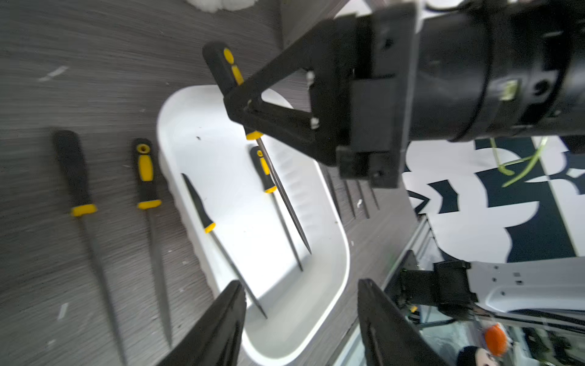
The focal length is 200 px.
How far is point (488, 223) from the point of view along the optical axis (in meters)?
0.601

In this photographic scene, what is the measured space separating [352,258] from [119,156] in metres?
0.366

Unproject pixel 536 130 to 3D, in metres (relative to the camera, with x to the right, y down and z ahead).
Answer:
(0.109, -0.019, 0.093)

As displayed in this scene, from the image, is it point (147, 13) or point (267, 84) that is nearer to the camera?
point (267, 84)

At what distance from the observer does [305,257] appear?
0.296 m

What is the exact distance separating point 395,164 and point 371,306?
52 mm

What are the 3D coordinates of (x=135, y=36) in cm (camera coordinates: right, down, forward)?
(-17.5, -14.1, 21.9)

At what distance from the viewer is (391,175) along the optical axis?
0.087 m

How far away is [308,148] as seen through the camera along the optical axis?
11.4cm

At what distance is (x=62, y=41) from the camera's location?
0.581 ft

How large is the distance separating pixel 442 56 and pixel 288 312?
24.9cm

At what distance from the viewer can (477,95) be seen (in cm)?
8.3

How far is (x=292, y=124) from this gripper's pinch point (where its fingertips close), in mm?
83

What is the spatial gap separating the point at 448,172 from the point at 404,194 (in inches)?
5.76

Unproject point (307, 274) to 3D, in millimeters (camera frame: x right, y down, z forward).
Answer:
(13, 126, 281)

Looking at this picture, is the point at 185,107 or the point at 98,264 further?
the point at 185,107

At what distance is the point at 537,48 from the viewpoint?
0.073 meters

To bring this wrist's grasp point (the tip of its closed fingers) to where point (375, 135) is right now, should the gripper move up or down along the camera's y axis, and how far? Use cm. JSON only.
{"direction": "up", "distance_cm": 6.6}

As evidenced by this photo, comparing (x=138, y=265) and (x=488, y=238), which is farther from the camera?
(x=488, y=238)

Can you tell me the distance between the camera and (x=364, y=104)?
78mm

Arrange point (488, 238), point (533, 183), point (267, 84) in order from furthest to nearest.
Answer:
point (488, 238)
point (533, 183)
point (267, 84)

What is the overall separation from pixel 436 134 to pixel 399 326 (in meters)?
0.081

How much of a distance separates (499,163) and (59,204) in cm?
82.7

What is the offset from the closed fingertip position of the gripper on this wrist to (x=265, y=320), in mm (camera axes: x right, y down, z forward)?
(-35, 97, 127)

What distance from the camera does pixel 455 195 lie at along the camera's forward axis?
63.7cm

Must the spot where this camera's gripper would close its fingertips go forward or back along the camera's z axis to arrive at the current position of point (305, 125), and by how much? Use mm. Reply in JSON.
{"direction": "forward", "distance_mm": 24}

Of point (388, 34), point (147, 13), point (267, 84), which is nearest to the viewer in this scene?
point (388, 34)
